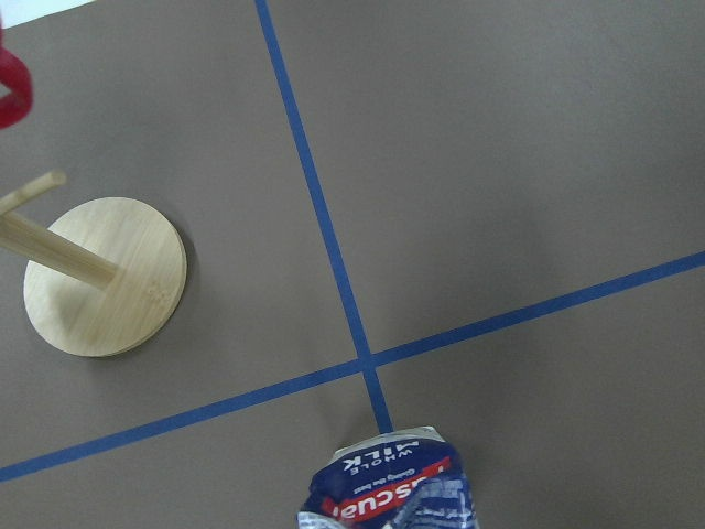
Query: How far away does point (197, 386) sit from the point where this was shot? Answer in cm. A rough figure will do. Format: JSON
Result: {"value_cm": 38}
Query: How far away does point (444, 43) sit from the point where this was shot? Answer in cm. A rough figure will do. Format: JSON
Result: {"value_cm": 44}
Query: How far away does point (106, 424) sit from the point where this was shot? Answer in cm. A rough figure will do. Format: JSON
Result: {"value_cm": 38}
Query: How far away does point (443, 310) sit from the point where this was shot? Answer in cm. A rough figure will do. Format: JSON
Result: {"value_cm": 39}
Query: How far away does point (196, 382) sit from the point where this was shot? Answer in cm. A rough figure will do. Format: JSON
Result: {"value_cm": 39}
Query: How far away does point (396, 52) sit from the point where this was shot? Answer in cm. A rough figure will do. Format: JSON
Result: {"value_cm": 45}
